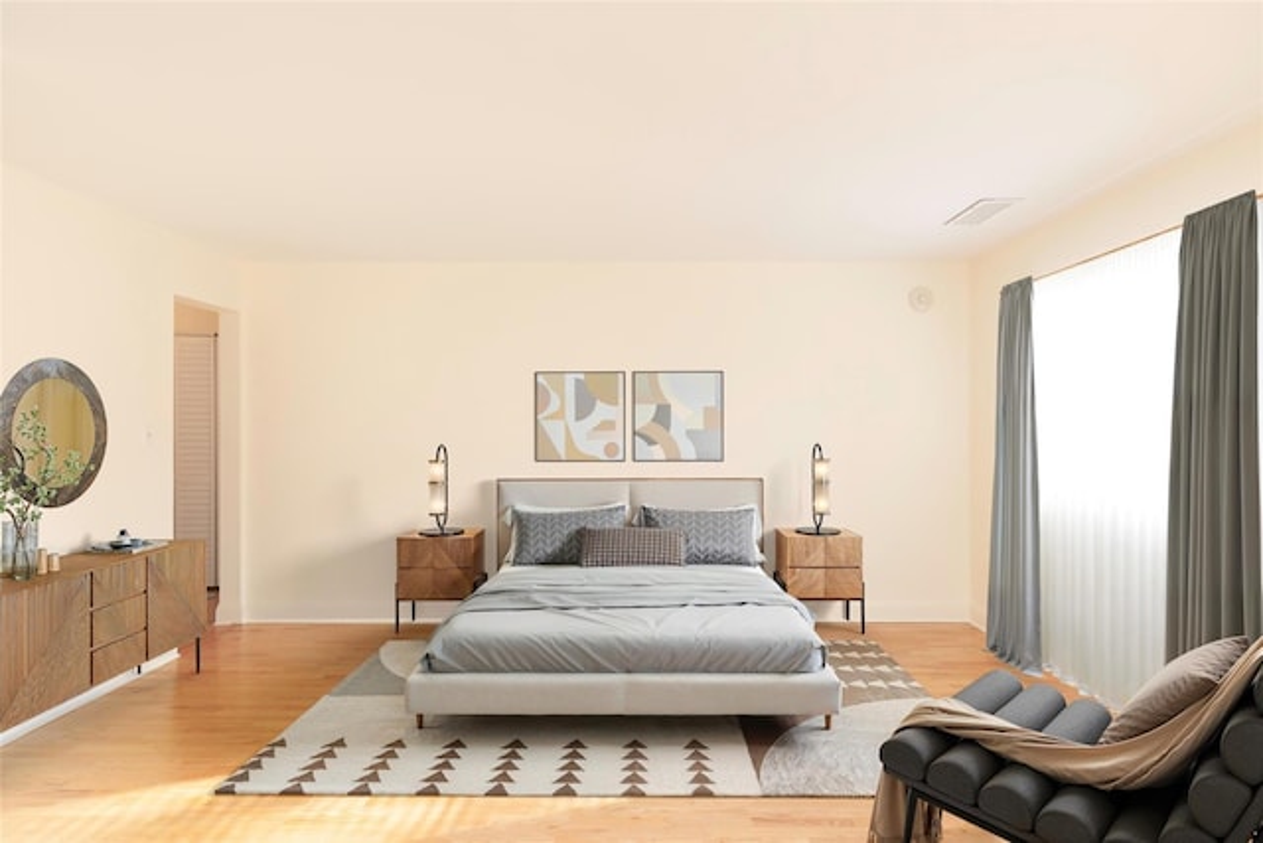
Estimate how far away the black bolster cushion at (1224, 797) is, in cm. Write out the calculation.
Opposite edges: (1192, 777), (1239, 819)
Real size ≈ 15.3 cm
Size in the image = √((1239 - 1192)² + (819 - 777)²) = 63 px
Focal length ≈ 910 px
Distance from the camera = focal length · real size / size in the image = 910 · 15.3 / 63 = 221.0 cm
